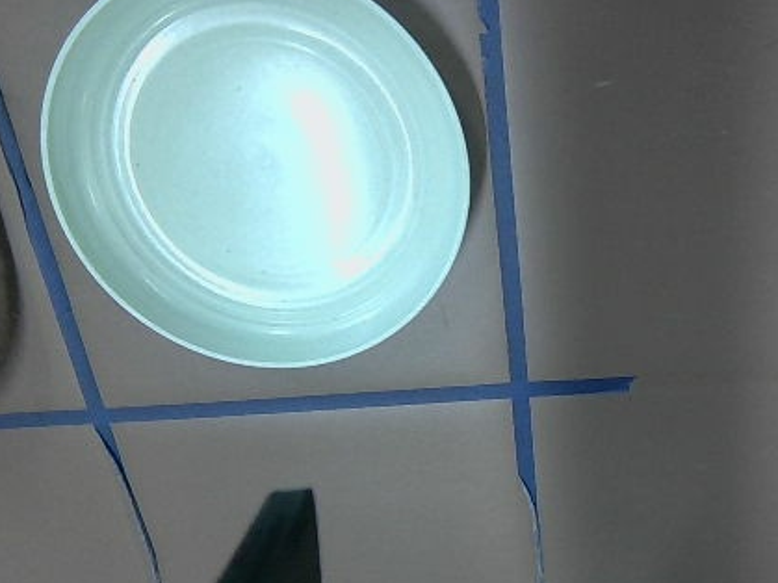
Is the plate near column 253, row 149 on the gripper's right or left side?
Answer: left
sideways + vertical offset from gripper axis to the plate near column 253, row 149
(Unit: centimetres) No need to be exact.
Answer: 14 to the left; 5 up
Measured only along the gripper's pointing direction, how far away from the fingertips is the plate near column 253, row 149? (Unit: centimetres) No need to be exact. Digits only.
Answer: 27
